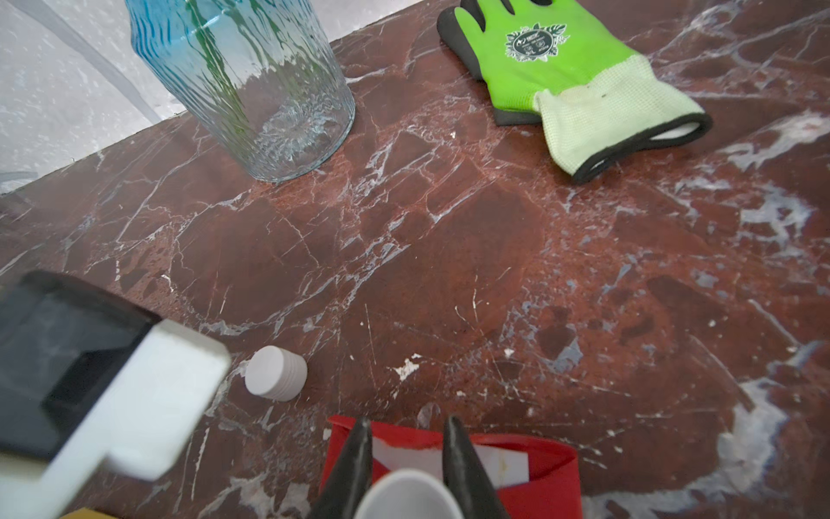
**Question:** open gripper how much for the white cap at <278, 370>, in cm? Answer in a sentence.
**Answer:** A grasp on the white cap at <278, 370> requires a jaw opening of about 3.1 cm.

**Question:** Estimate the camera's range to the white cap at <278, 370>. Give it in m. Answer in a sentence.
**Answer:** The white cap at <278, 370> has a depth from the camera of 0.150 m.

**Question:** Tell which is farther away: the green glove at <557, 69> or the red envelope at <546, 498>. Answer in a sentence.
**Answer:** Measured from the camera, the farther of the green glove at <557, 69> and the red envelope at <546, 498> is the green glove.

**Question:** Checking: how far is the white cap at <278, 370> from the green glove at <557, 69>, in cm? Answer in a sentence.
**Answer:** In the real scene, the white cap at <278, 370> and the green glove at <557, 69> are separated by 25.9 cm, point to point.

